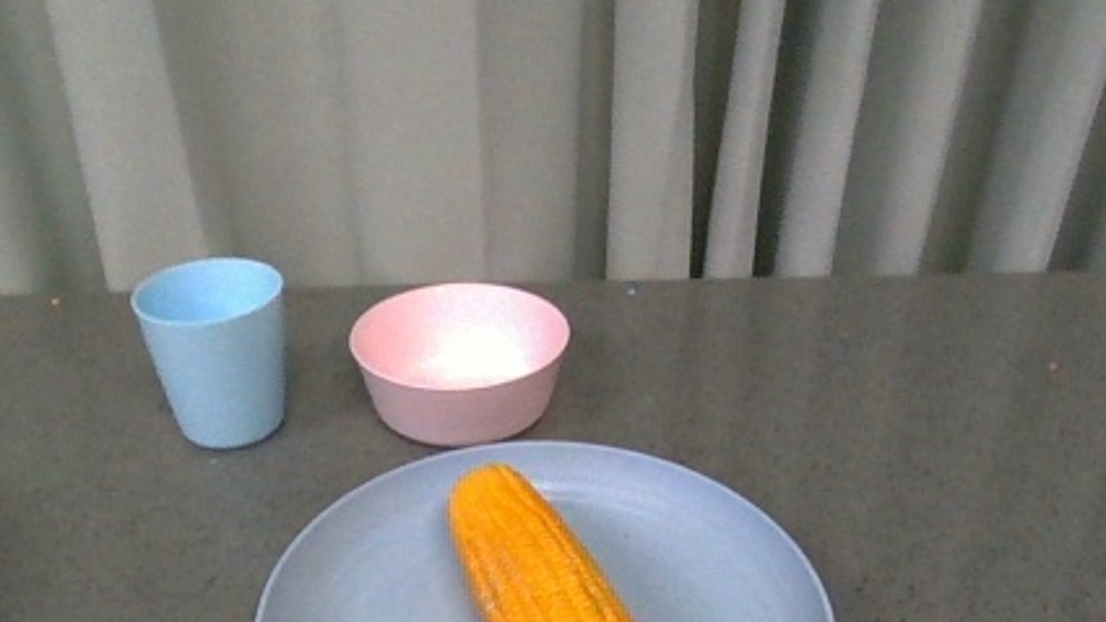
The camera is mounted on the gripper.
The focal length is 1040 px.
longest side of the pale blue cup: 102 millimetres
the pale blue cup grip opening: 65 millimetres
